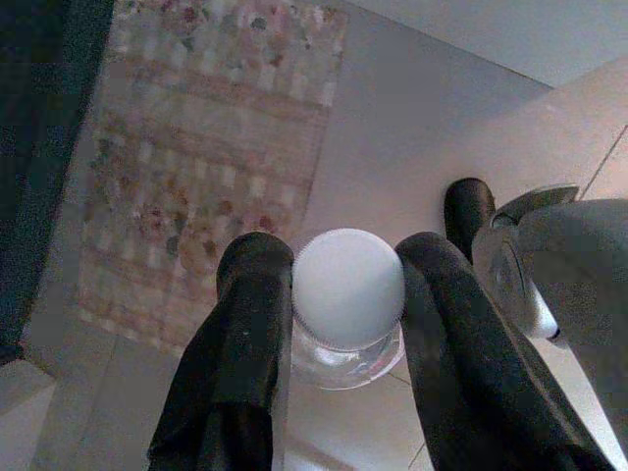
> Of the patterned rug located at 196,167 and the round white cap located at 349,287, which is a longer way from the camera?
patterned rug
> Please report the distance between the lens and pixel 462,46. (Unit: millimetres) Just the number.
560
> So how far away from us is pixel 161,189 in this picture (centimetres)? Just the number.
70.1
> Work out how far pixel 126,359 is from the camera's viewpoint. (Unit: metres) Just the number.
0.782
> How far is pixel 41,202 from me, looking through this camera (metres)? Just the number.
0.696
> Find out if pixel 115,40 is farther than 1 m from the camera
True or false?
False.
